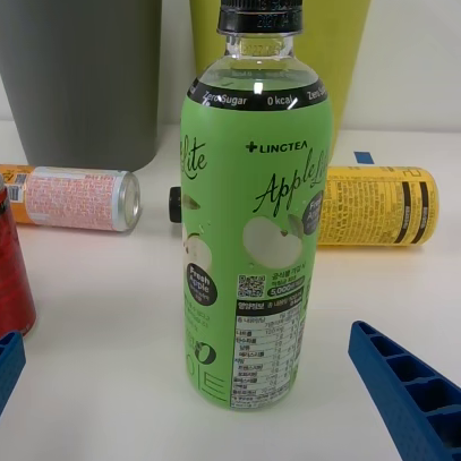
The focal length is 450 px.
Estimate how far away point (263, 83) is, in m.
0.158
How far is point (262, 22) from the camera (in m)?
0.153
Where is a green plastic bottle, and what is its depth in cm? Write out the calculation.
Location: (250, 266)
Endpoints: (180, 188), (324, 188)
Apparent size = 324 - 180 = 144 px
Real size ≈ 6.0 cm
Distance from the camera = focal length * real size / apparent size = 450 * 6.0 / 144 = 18.8 cm
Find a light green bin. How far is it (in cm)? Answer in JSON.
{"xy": [352, 18], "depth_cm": 41.6}
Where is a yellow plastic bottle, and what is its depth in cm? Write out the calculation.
Location: (376, 206)
Endpoints: (378, 167), (378, 247)
Apparent size = 247 - 167 = 80 px
Real size ≈ 6.3 cm
Distance from the camera = focal length * real size / apparent size = 450 * 6.3 / 80 = 35.4 cm
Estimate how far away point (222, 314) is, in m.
0.201
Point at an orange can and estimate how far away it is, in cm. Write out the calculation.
Location: (70, 196)
Endpoints: (65, 227), (68, 167)
Apparent size = sqrt((68 - 65)^2 + (227 - 167)^2) = 60 px
Real size ≈ 5.2 cm
Distance from the camera = focal length * real size / apparent size = 450 * 5.2 / 60 = 39.0 cm
